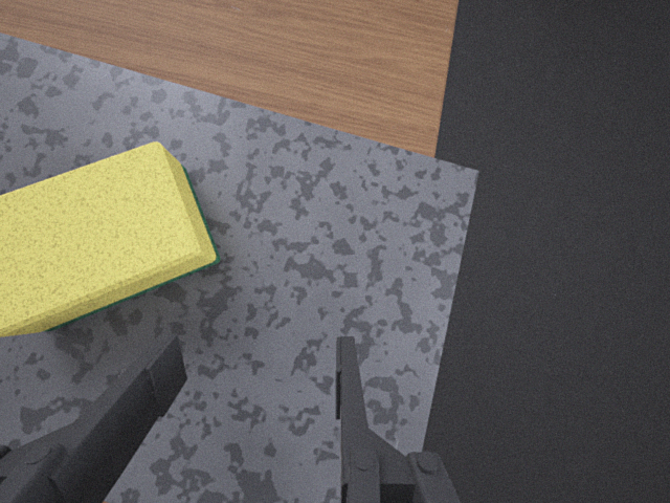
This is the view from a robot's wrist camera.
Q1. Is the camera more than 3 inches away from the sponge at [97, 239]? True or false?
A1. true

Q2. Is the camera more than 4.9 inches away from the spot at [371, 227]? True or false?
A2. true

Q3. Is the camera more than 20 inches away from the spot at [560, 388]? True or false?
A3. true

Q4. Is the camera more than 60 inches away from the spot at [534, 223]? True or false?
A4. false

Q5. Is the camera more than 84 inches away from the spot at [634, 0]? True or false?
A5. false

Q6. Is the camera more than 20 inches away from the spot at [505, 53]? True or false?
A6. true

